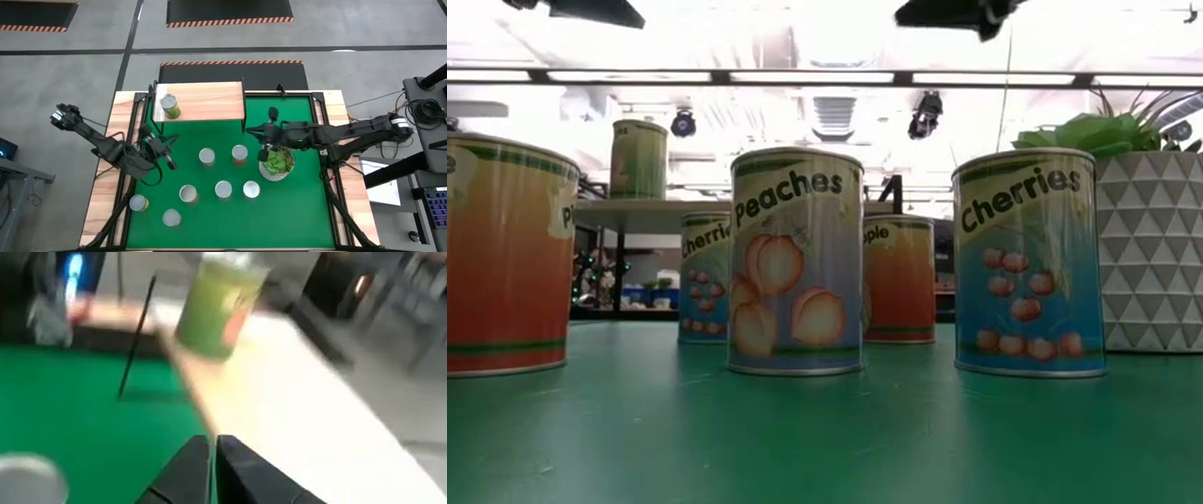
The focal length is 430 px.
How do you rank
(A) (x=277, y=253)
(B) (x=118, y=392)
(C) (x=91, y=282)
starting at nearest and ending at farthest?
(B) (x=118, y=392), (C) (x=91, y=282), (A) (x=277, y=253)

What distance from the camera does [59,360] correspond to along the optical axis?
1.952 ft

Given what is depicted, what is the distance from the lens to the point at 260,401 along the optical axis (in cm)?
41.5

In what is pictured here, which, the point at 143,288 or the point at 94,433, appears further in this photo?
the point at 143,288

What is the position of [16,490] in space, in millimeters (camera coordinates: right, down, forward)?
(-150, 81, 297)

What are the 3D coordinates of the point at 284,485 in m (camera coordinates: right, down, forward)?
(0.011, 0.019, 0.078)

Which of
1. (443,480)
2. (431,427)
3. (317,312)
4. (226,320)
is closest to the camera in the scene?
(226,320)

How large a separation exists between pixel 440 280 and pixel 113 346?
11.250 ft

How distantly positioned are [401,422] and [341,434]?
7.802ft

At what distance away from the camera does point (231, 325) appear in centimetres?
42.2

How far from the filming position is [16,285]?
537mm

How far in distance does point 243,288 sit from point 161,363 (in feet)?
1.02

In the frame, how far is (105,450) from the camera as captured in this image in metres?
0.49

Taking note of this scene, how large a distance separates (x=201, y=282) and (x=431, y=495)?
0.900 feet

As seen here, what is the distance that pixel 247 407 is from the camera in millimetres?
398

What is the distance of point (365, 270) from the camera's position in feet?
11.39

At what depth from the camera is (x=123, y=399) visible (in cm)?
57.6

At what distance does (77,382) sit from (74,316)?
0.16 metres

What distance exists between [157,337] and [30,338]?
207mm

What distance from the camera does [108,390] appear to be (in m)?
0.58

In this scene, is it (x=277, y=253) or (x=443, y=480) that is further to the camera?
(x=277, y=253)

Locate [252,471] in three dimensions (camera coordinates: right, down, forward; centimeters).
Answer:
(0.5, 1.8, 8.3)

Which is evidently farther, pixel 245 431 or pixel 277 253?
pixel 277 253
